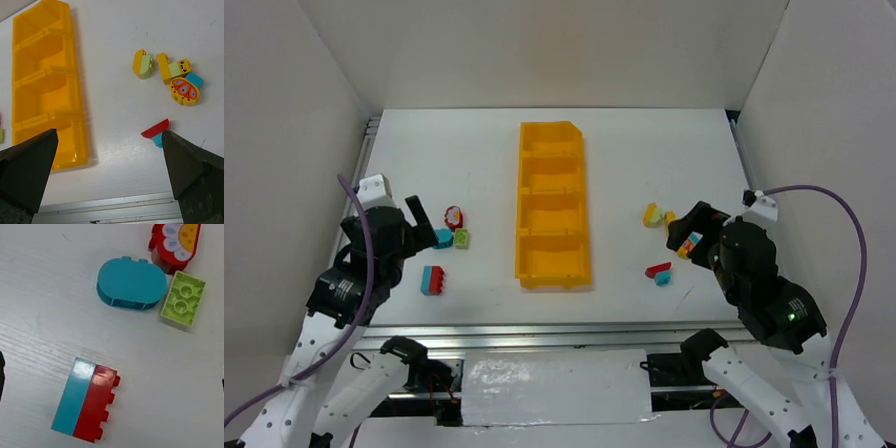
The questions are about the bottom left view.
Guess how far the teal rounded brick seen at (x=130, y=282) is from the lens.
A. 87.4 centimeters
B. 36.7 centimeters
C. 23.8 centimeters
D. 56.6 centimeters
B
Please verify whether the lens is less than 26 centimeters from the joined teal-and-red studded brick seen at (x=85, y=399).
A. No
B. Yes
A
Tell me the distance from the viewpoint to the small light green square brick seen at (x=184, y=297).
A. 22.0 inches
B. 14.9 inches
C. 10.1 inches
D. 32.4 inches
B
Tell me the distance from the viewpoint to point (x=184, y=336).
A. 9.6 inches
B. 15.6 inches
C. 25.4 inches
B
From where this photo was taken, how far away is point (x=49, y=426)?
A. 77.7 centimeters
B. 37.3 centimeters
B
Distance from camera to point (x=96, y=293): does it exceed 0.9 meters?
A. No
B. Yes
A
